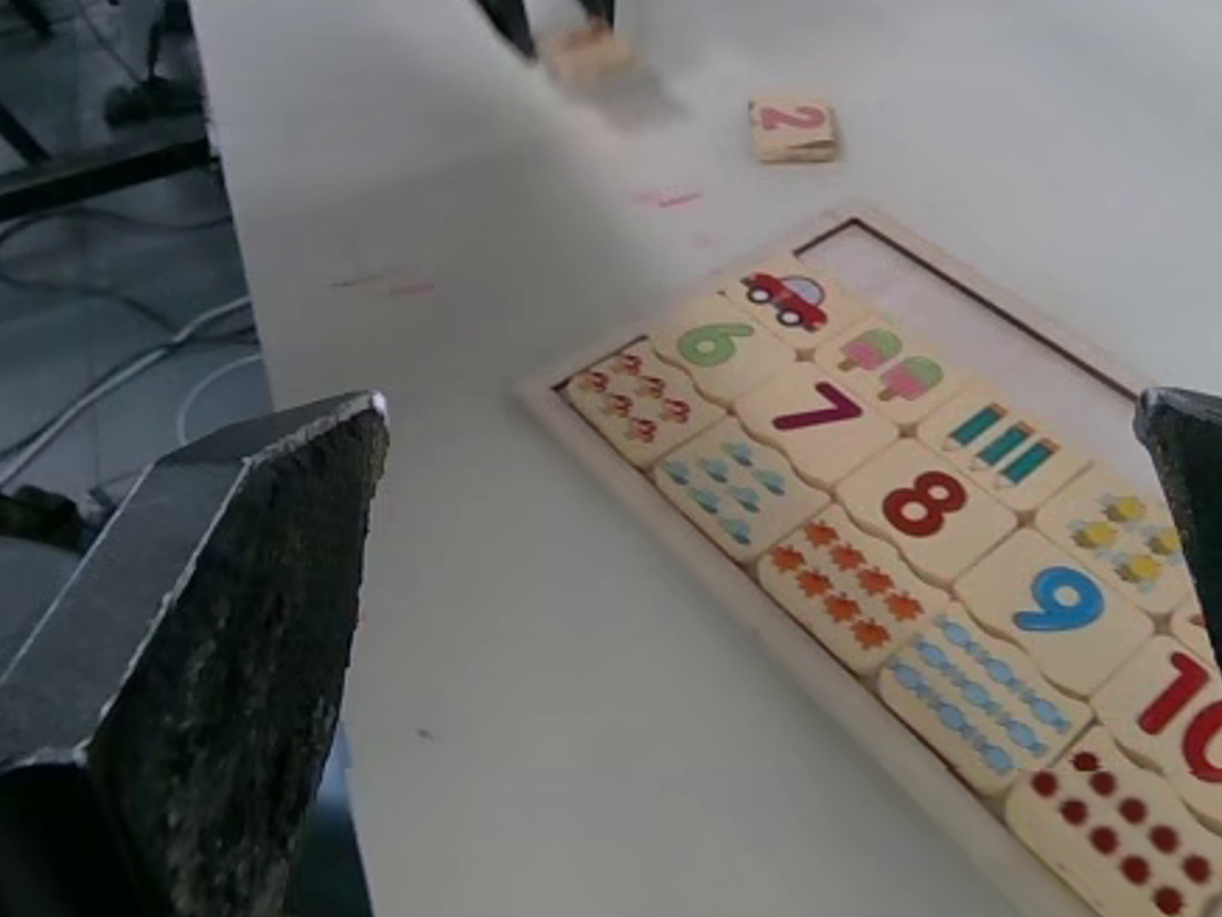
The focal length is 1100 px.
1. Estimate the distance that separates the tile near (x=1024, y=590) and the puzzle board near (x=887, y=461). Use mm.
45 mm
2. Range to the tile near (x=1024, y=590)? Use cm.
23.7 cm
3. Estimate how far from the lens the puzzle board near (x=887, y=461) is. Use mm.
264 mm
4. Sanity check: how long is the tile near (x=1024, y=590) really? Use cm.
3.4 cm
